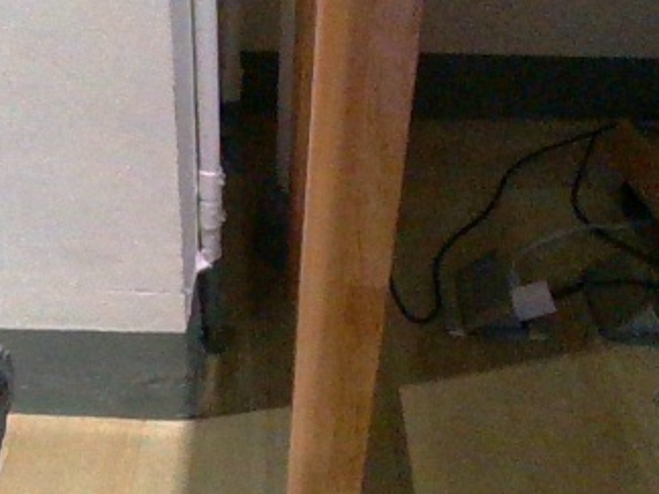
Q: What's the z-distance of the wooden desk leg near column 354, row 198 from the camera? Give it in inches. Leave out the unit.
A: 13.4
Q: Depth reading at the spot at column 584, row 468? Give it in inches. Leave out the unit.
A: 34.8
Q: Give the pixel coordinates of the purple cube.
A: not in the image
